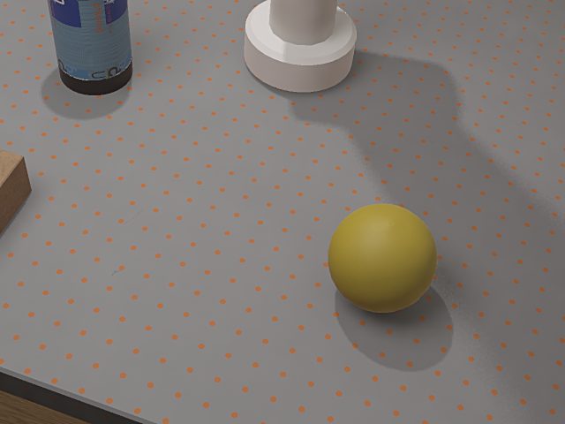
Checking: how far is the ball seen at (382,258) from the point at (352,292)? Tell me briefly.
Looks like 1.2 inches.
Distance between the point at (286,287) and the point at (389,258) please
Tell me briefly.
I'd say 3.3 inches.
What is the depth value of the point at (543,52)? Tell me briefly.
Approximately 27.9 inches.
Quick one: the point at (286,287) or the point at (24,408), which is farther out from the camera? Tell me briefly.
Looks like the point at (24,408).
